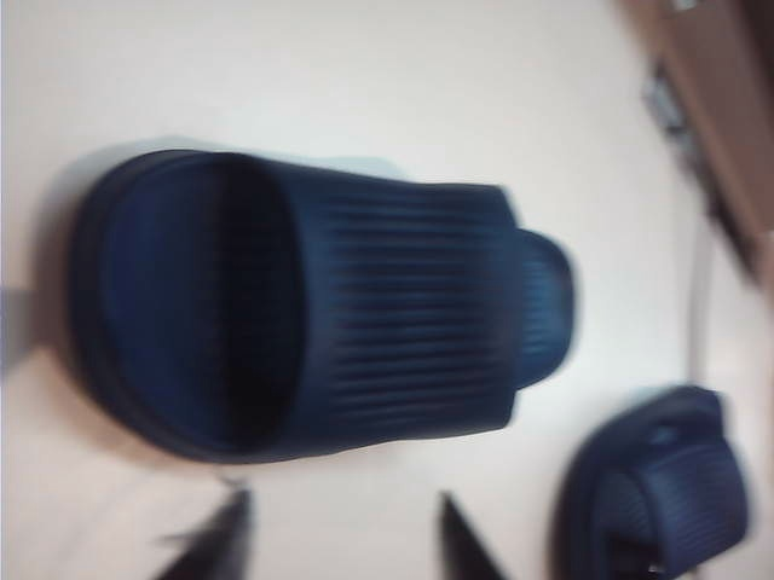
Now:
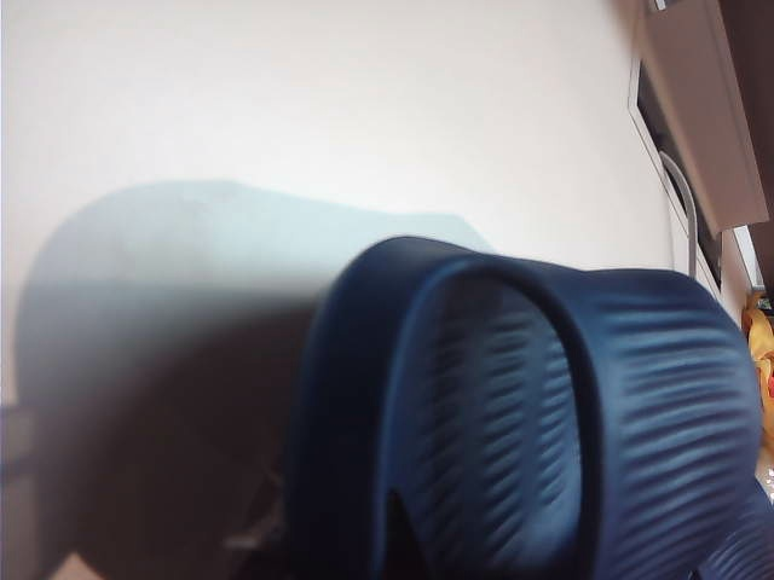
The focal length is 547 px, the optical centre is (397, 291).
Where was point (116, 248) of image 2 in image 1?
[157, 131]
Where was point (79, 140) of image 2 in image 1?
[138, 62]
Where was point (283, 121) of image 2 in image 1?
[279, 68]
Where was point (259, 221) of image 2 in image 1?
[256, 133]
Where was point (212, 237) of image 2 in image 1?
[221, 137]
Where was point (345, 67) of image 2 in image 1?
[331, 37]
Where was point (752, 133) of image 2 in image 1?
out of view
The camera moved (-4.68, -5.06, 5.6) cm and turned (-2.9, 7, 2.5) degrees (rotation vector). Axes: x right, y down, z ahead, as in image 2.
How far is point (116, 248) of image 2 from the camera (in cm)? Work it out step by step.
Match in image 1: (157, 131)
Lens distortion: small
With the camera's turn undone = (157, 131) rotated by (2.9, -7, -2.5) degrees = (59, 102)
Parallax in y = 102 - 248 = -146 px
Pixels from centre = 102 - 291 = -189 px
Depth = (focal length * move down - pixels from centre * move ahead) / parallax = (547 * (-5.06) - (-189) * 5.6) / (-146) = (-2767.82 - (-1058.4)) / (-146) = -1709.42 / (-146) = 11.7 cm
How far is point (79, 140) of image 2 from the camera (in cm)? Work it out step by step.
Match in image 1: (138, 62)
Lens distortion: small
With the camera's turn undone = (138, 62) rotated by (2.9, -7, -2.5) degrees = (32, 25)
Parallax in y = 25 - 140 = -115 px
Pixels from centre = 25 - 291 = -266 px
Depth = (focal length * move down - pixels from centre * move ahead) / parallax = (547 * (-5.06) - (-266) * 5.6) / (-115) = (-2767.82 - (-1489.6)) / (-115) = -1278.22 / (-115) = 11.1 cm
